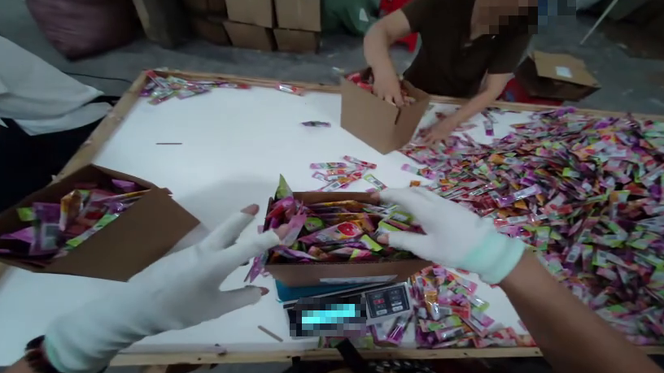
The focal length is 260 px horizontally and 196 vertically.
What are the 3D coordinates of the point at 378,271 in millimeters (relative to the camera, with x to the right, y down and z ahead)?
(78, 191, 406)

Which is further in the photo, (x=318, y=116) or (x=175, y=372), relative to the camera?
(x=318, y=116)

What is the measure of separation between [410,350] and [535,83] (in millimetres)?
1737

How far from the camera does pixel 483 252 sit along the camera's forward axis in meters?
0.20

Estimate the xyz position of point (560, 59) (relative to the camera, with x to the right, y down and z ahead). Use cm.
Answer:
(117.0, -85.8, 136.5)

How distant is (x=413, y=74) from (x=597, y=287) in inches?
46.58

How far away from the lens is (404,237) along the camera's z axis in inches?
9.78

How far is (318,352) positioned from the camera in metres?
0.48

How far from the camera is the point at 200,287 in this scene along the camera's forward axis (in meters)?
0.21

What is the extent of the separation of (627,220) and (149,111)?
1.58 metres

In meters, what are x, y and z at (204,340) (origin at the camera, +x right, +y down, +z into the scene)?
(-0.284, 0.453, 0.541)

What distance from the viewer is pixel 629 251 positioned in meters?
0.59

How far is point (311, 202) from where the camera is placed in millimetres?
402

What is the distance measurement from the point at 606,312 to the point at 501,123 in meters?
0.95

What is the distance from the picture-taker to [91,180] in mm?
569

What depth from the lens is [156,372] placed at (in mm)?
493

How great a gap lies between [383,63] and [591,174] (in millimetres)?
716

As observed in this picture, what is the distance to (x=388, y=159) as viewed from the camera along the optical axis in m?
0.91

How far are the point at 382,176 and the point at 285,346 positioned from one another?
0.67 metres
